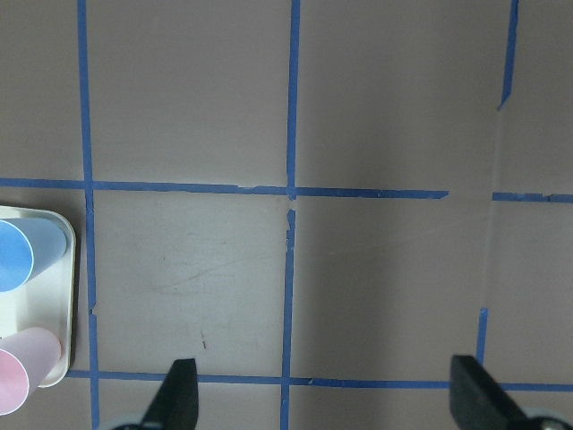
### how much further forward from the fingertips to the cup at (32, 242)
26.1 cm

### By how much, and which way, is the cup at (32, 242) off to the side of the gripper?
left by 27.5 cm

